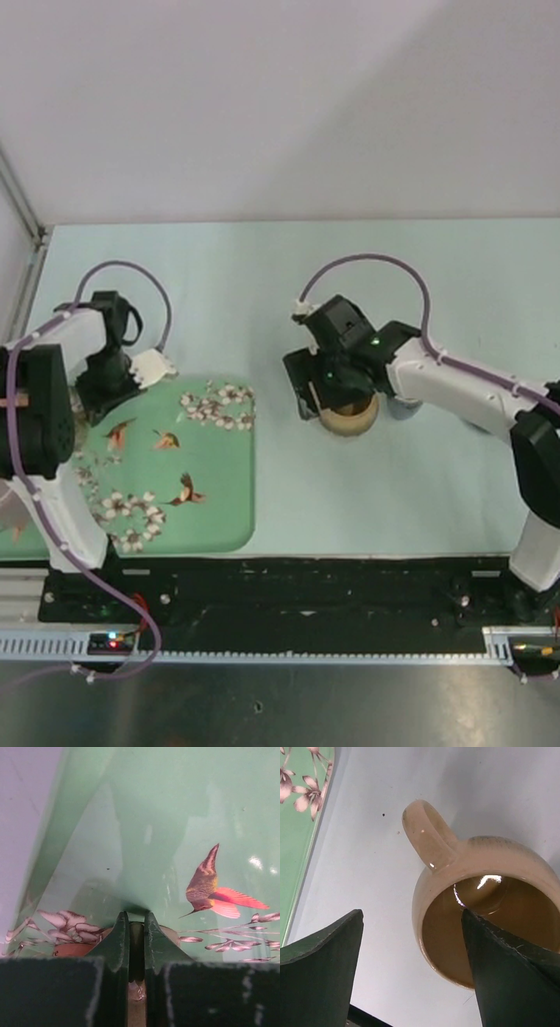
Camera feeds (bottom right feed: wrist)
Distance from the claw tips to the mug at column 493, row 899 is estimated at 3.6 inches.
